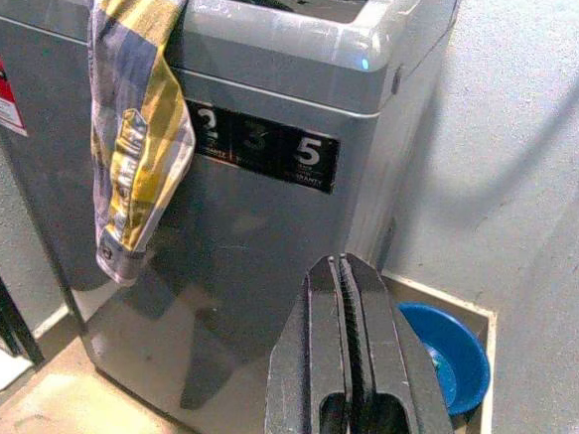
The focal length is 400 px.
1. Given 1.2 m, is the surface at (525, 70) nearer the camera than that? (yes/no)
yes
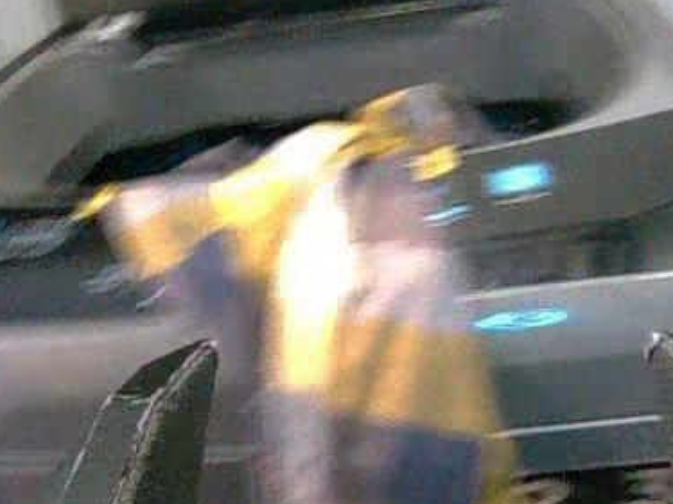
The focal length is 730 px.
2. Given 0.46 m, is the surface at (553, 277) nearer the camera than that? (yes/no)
yes
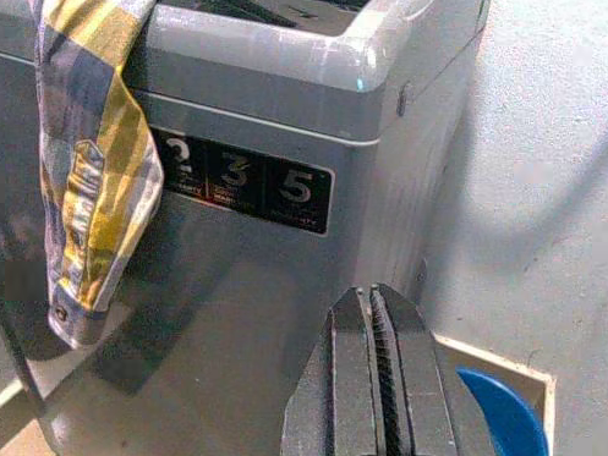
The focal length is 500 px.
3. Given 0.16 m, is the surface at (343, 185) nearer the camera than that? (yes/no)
no
